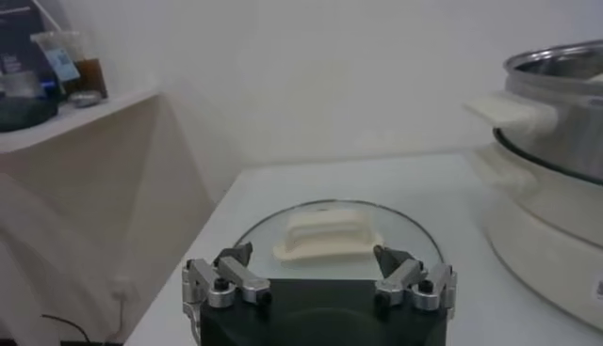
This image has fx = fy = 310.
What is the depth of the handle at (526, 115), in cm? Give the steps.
Real span: about 7.8 cm
Opposite edges: (470, 101), (557, 123)
Span in the image = sqrt((557 - 470)^2 + (123 - 101)^2) = 90 px
Depth = focal length * real span / span in the image = 310 * 7.8 / 90 = 26.9 cm
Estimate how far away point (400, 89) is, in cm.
61.2
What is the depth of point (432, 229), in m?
0.441
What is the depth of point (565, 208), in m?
0.263
